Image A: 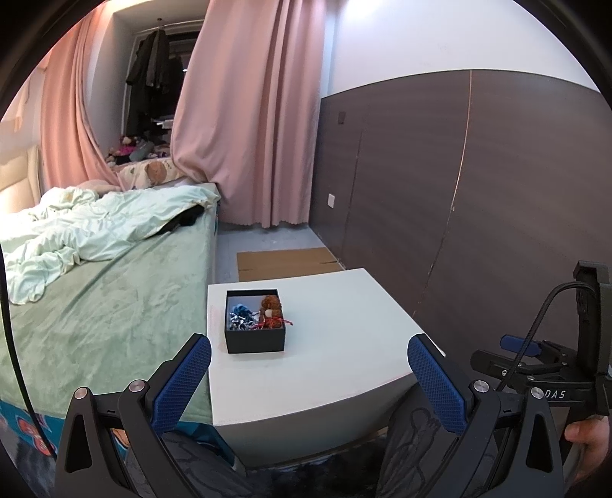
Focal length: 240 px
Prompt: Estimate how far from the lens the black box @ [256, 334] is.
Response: 1.2 feet

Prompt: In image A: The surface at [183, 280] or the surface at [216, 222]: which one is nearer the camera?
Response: the surface at [183, 280]

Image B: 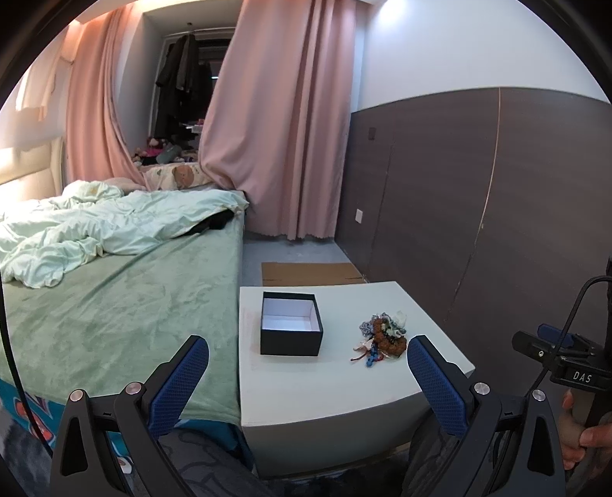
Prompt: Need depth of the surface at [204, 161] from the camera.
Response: 5.2 feet

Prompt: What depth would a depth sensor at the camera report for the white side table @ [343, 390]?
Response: 1.1 feet

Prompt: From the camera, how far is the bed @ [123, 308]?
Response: 1.4 feet

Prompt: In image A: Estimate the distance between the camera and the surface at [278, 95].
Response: 4.8 feet

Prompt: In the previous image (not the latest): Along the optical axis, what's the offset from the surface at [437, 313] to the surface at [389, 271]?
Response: 1.0 feet

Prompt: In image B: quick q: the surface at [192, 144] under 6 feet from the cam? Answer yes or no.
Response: no

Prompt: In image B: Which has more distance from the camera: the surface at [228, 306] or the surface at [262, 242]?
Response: the surface at [262, 242]

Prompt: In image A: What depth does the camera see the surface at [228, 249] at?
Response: 5.6 feet

